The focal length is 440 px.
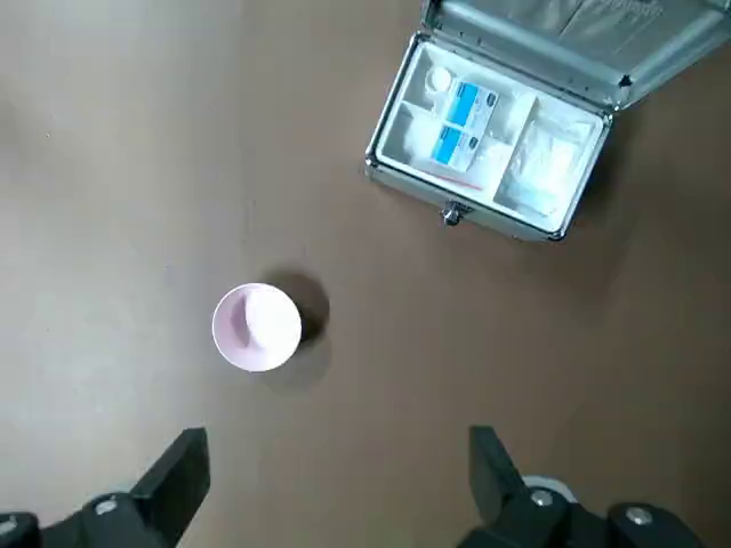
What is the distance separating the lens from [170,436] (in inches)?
25.48

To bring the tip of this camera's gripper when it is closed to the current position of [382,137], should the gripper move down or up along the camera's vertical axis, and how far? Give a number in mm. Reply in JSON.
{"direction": "up", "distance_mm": 212}

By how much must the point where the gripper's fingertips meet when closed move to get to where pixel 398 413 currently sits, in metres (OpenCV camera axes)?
(0.054, 0.147, 0.491)

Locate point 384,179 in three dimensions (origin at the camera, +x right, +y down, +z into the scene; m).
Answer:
(0.023, -0.126, 0.578)

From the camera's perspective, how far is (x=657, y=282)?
63.1 cm

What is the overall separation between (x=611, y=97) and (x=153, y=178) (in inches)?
23.26

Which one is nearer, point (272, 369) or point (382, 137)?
point (382, 137)

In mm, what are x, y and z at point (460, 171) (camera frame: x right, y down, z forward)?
(111, -124, 525)

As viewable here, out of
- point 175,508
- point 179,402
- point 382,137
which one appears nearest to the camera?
point 175,508

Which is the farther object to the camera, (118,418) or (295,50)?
(118,418)

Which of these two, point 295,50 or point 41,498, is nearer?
point 295,50

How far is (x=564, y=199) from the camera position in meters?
0.515

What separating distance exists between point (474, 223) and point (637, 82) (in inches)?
9.62

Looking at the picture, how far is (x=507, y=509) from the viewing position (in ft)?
0.309

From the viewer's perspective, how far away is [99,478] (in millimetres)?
651

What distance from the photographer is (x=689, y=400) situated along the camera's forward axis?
64.7cm

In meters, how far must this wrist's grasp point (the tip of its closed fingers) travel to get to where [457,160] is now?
0.427

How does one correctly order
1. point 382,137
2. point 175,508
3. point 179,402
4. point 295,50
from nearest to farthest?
1. point 175,508
2. point 382,137
3. point 295,50
4. point 179,402

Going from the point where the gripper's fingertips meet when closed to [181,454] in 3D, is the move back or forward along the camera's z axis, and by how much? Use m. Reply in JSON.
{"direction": "back", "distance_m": 0.036}

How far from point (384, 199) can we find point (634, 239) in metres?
0.361

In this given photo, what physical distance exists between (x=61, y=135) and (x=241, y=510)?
599 mm

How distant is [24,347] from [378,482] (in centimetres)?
55.1

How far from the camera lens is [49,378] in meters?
0.638

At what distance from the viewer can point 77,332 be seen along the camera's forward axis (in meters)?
0.633

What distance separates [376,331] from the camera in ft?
2.086

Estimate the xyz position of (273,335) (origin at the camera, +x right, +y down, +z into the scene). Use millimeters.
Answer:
(-134, 85, 633)

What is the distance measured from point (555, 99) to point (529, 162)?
74 millimetres
